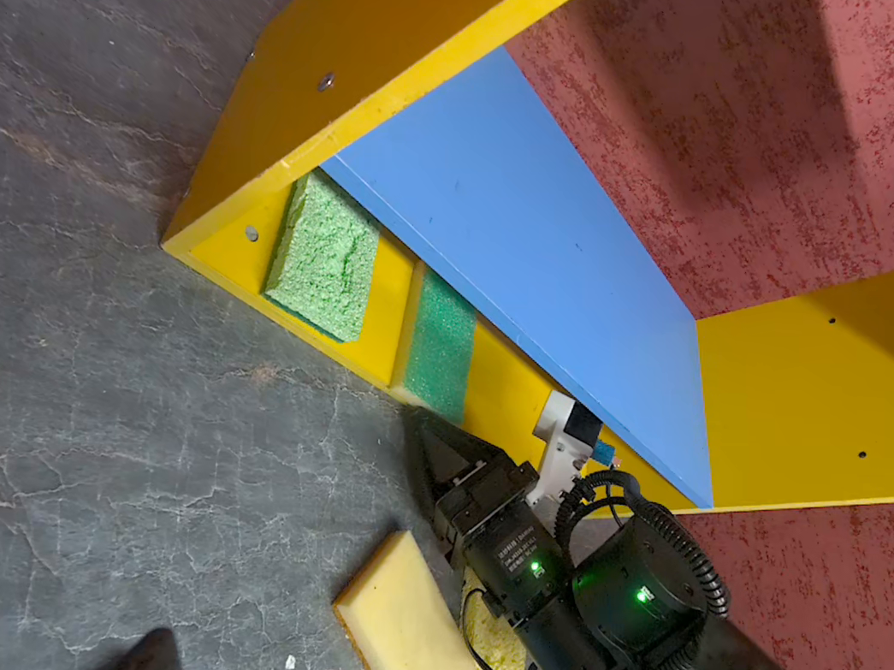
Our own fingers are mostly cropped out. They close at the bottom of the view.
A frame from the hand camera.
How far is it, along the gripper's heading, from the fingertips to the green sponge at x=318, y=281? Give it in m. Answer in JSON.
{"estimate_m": 0.295}
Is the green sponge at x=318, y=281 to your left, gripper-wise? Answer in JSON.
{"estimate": true}
